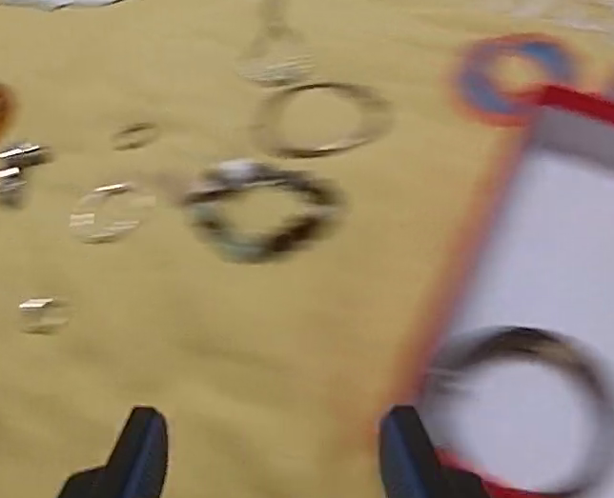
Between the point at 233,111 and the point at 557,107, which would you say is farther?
the point at 233,111

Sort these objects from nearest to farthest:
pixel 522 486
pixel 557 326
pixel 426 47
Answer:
1. pixel 522 486
2. pixel 557 326
3. pixel 426 47

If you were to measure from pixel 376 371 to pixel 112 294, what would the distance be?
4.95 inches

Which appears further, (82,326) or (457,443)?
(82,326)

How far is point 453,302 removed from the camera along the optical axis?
24.5 centimetres

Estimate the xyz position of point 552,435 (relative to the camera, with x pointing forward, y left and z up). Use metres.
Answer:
(0.204, -0.096, -0.071)

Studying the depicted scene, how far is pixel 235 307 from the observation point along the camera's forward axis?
25.0cm

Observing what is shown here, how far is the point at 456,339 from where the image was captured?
23.3 centimetres

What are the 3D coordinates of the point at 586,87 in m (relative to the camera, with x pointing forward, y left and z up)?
(0.337, -0.181, 0.105)

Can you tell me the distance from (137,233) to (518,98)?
23.4cm

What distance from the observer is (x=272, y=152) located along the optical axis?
313 mm

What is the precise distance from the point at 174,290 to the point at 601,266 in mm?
199

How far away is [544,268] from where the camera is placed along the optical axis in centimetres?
25.4

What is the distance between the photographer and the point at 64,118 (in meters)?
0.36

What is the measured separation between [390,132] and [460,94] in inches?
2.29

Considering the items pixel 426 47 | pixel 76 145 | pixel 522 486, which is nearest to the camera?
pixel 522 486

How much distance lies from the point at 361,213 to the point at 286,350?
0.265 feet

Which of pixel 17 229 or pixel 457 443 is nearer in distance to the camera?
pixel 457 443

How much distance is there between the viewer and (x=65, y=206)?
305mm

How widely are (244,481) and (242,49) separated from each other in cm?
29.2

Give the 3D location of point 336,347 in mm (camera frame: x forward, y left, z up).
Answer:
(234, -12, -39)

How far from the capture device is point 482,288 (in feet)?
0.82

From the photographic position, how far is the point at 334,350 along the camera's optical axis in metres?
0.23
